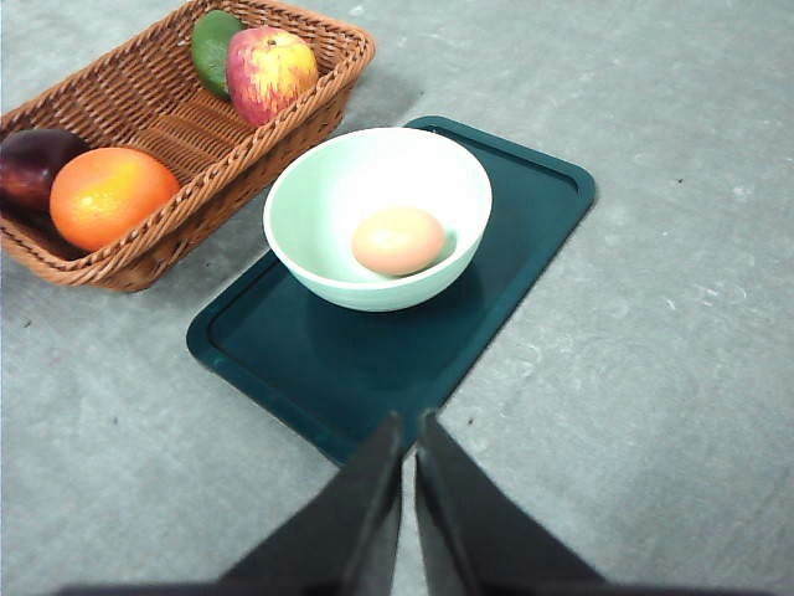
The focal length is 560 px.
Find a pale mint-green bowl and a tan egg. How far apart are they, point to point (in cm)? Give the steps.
Pale mint-green bowl: at (310, 221), depth ≈ 35.7 cm
Tan egg: at (397, 240), depth ≈ 32.9 cm
Difference in the image plane ≈ 5.8 cm
Depth difference = 35.7 - 32.9 = 2.8 cm
Straight-line distance = √(difference in the image plane² + depth difference²) = √(5.8² + 2.8²) = 6.4 cm
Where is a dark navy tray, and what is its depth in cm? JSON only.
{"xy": [521, 235], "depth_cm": 38.2}
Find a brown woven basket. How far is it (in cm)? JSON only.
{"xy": [118, 266], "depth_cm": 32.5}
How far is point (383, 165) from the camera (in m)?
0.364
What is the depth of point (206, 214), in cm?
38.6
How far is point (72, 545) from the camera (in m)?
0.289
